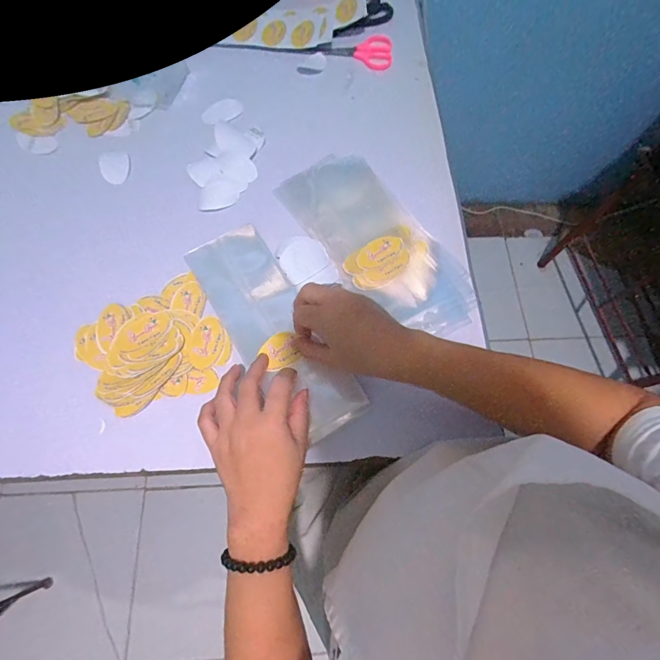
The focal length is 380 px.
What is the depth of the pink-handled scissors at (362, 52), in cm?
61.4
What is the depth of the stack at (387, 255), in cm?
48.5
